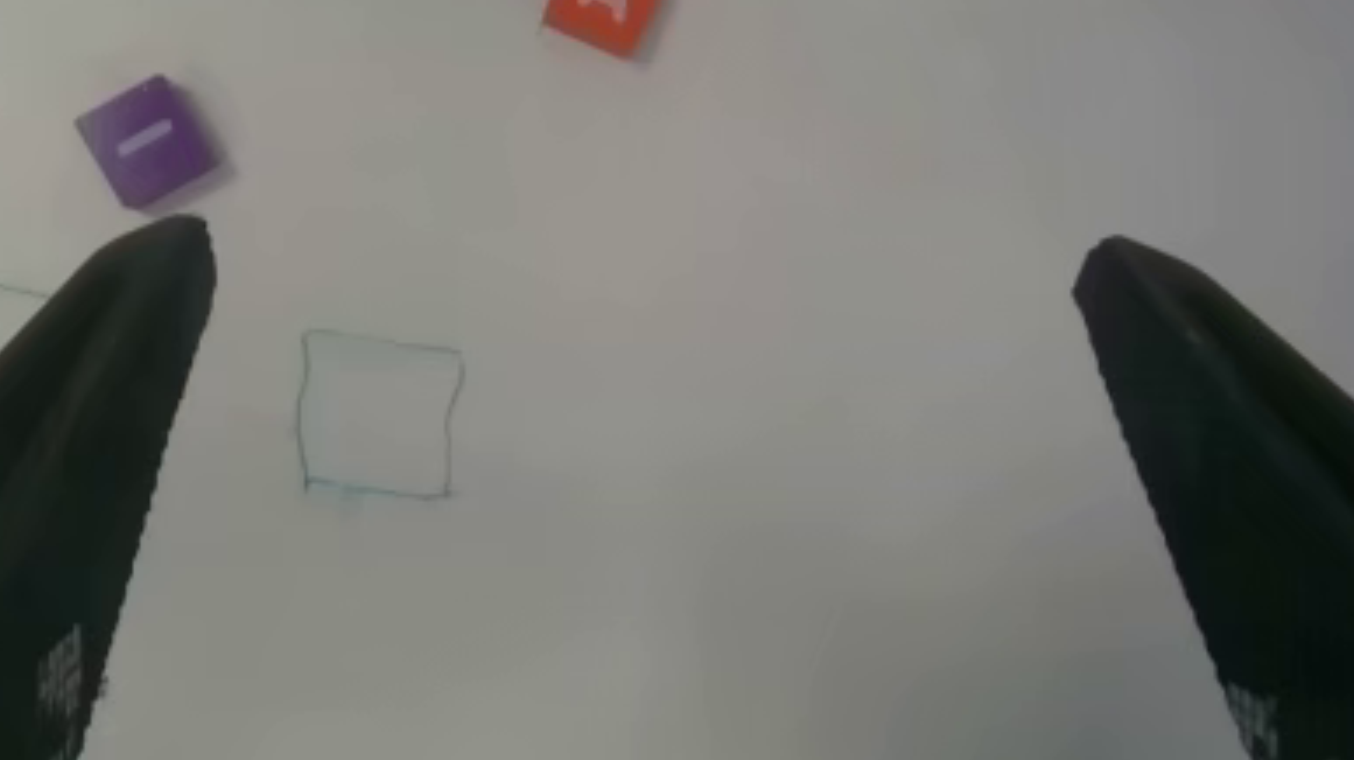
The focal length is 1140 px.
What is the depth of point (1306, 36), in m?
0.387
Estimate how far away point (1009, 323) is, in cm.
37.9
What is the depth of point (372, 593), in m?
0.360
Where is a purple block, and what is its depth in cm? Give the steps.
Location: (148, 141)
Edges: (122, 97), (174, 188)
Size in pixels = √((174 − 122)² + (188 − 97)²) = 105 px
Physical size ≈ 3.1 cm
Depth = focal length × physical size ÷ size in pixels = 1140 × 3.1 ÷ 105 = 33.7 cm
